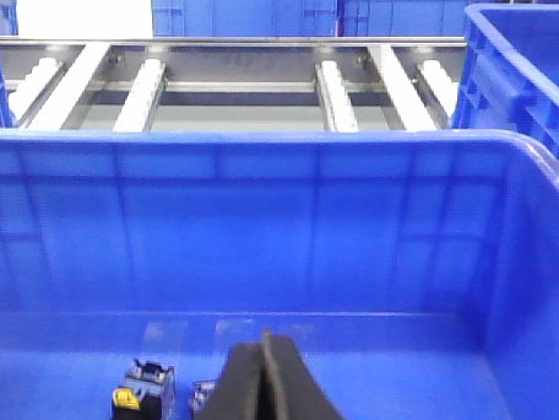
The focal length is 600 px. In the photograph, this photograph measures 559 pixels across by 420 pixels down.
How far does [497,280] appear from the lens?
17.02 inches

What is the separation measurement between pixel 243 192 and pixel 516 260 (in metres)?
0.19

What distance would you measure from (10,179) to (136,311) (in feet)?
0.46

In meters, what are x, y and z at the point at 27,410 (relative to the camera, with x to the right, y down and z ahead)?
(-0.171, 0.136, 0.401)

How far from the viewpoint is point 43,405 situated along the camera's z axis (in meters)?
0.41

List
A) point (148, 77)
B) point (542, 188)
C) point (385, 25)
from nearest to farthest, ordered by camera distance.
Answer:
1. point (542, 188)
2. point (148, 77)
3. point (385, 25)

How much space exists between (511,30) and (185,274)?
0.47 metres

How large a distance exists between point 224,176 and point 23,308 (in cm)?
20.3

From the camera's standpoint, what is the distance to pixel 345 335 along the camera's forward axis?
0.47m

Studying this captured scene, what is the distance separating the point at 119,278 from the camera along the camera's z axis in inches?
18.07

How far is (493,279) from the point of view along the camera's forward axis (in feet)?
1.44

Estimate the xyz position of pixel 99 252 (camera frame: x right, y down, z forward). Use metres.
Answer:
(-0.134, 0.032, 0.446)

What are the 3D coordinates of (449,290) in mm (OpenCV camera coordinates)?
(132, 63, 474)

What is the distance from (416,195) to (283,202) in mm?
93

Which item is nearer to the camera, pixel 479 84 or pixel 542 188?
pixel 542 188

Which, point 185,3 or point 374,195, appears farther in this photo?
point 185,3

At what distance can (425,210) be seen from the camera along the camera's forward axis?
43.3 centimetres

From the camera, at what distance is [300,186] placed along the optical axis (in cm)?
41.9

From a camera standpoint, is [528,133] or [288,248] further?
[528,133]

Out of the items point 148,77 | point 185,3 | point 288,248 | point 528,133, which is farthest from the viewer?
point 185,3

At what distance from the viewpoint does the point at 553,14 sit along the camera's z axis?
68.3cm

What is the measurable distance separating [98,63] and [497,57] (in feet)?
1.98

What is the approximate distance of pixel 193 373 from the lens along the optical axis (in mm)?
432
